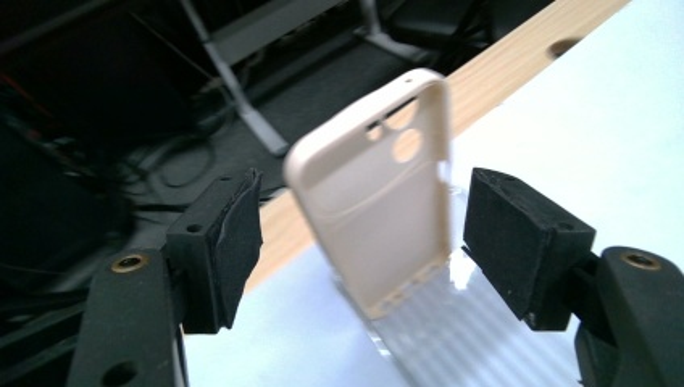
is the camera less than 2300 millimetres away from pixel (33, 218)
Yes.
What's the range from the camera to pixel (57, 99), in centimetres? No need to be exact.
141
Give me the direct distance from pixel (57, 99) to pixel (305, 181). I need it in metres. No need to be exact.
1.74
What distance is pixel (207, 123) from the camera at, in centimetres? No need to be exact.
170
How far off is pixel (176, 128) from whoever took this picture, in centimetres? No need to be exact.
159
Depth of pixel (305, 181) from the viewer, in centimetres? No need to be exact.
15
